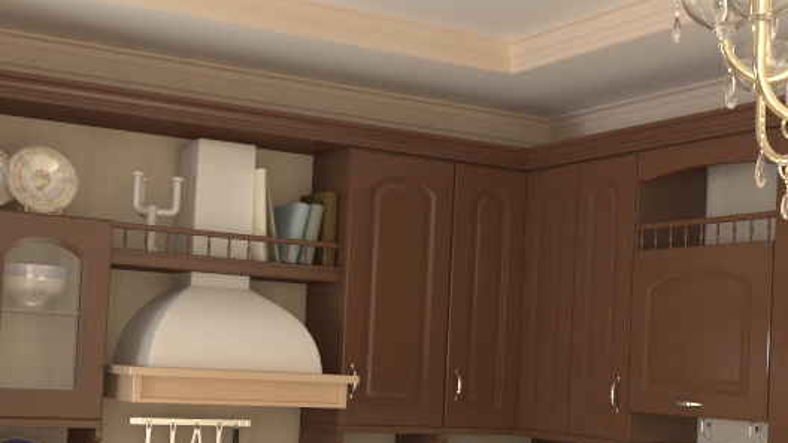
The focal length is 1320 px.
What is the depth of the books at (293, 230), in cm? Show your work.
Edge pixels: (291, 202), (288, 262)
Actual size ≈ 20.1 cm
Size in pixels = √((291 - 288)² + (262 - 202)²) = 60 px
Distance from the camera = focal length · actual size / size in pixels = 1320 · 20.1 / 60 = 442.2 cm
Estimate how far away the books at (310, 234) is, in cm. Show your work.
Edge pixels: (318, 203), (304, 264)
Actual size ≈ 21.0 cm
Size in pixels = √((318 - 304)² + (264 - 203)²) = 63 px
Distance from the camera = focal length · actual size / size in pixels = 1320 · 21.0 / 63 = 440.0 cm
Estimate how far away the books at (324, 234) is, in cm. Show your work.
Edge pixels: (319, 191), (319, 265)
Actual size ≈ 25.3 cm
Size in pixels = 265 - 191 = 74 px
Distance from the camera = focal length · actual size / size in pixels = 1320 · 25.3 / 74 = 451.3 cm
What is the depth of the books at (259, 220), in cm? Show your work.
Edge pixels: (258, 168), (258, 260)
Actual size ≈ 30.8 cm
Size in pixels = 260 - 168 = 92 px
Distance from the camera = focal length · actual size / size in pixels = 1320 · 30.8 / 92 = 441.9 cm
